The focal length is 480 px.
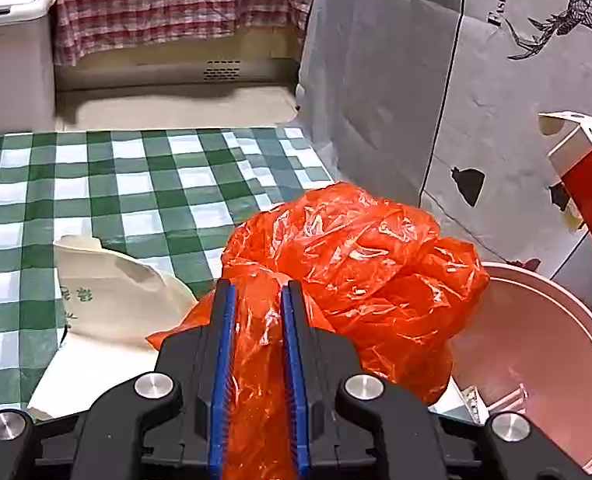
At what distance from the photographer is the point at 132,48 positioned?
1.064 m

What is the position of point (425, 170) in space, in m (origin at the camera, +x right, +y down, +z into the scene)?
(0.214, -0.110, 0.762)

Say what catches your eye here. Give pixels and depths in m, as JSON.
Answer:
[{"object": "white lidded bin", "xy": [2, 56], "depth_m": 0.718}, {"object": "crumpled orange plastic bag", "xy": [360, 266], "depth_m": 0.139}, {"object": "covered wall", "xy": [571, 18], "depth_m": 0.443}, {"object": "cream cloth bag", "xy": [112, 290], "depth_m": 0.268}]

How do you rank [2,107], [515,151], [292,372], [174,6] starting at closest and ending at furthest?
[292,372]
[515,151]
[2,107]
[174,6]

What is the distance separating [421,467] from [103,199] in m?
0.395

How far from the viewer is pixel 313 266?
0.138 meters

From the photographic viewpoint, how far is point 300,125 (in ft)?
3.835

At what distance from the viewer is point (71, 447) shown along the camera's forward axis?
0.221 feet

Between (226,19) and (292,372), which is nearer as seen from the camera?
(292,372)

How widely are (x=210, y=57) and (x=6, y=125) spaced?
57.7 cm

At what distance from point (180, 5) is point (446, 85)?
26.02 inches

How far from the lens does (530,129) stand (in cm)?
55.1

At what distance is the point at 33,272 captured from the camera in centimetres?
32.6

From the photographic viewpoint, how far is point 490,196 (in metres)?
0.643

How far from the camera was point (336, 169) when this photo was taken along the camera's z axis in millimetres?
1048

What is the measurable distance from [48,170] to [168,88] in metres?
0.874

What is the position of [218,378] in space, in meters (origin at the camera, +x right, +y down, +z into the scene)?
(-0.014, 0.026, 0.084)

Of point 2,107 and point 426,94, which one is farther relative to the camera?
point 2,107
